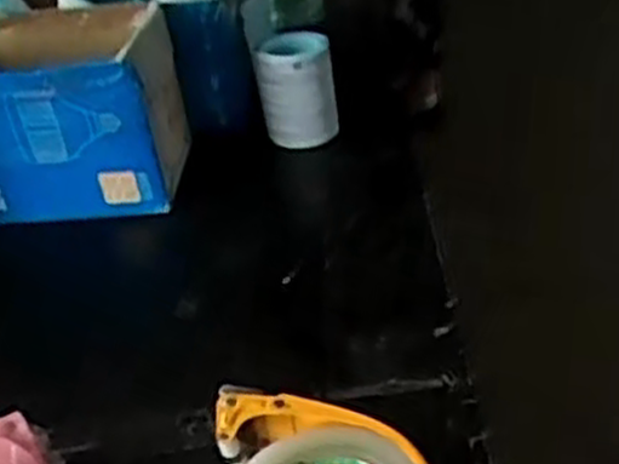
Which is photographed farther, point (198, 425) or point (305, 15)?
point (305, 15)

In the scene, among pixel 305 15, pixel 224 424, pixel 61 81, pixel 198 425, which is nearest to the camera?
pixel 224 424

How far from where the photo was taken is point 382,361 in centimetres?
78.6

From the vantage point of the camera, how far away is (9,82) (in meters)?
0.962

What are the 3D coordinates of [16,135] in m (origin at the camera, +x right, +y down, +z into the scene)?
(-0.280, -0.091, 0.992)

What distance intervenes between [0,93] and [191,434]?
0.424 metres

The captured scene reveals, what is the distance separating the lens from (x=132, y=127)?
98.7cm

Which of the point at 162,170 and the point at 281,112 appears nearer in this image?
the point at 162,170

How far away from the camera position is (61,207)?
1.035 m

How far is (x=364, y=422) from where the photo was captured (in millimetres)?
620

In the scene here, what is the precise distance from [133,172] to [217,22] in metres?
0.219

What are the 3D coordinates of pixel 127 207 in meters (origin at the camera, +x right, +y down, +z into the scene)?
(-0.183, -0.023, 1.027)

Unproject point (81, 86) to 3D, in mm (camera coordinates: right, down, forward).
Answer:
(-212, -135, 965)

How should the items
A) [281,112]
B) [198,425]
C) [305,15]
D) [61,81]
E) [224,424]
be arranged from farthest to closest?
[305,15]
[281,112]
[61,81]
[198,425]
[224,424]

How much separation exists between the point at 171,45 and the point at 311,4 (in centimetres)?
51.9

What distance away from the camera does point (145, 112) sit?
0.991 metres

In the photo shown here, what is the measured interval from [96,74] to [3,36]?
8.65 inches

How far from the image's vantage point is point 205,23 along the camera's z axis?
1110 millimetres

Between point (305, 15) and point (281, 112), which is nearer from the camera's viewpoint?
point (281, 112)

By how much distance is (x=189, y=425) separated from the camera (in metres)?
0.725

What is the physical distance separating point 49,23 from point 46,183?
0.203 m

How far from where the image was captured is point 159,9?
3.588 ft

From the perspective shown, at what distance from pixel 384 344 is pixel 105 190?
1.190ft
